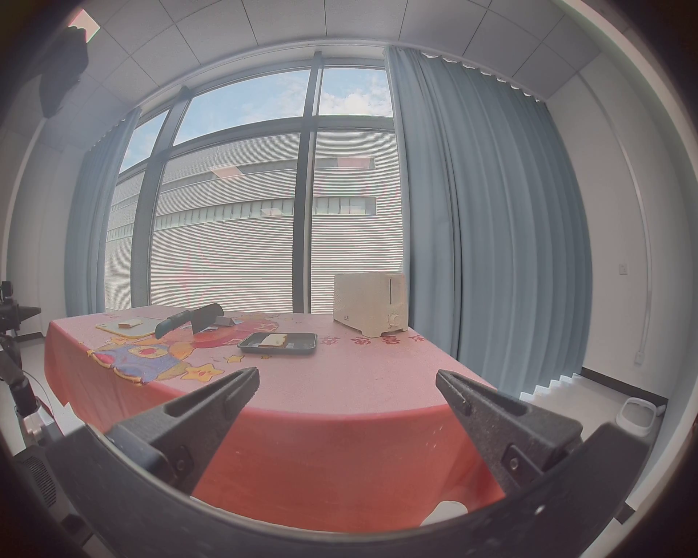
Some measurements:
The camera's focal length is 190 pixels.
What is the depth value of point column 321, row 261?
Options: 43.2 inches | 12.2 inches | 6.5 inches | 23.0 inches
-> 43.2 inches
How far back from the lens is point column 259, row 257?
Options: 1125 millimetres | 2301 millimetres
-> 1125 millimetres
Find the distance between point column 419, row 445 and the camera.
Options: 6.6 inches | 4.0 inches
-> 6.6 inches
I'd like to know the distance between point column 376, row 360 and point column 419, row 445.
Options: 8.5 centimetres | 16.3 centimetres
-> 16.3 centimetres
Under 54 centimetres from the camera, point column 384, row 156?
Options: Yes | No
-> No
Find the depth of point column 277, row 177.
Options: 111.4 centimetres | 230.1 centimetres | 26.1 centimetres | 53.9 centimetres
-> 111.4 centimetres
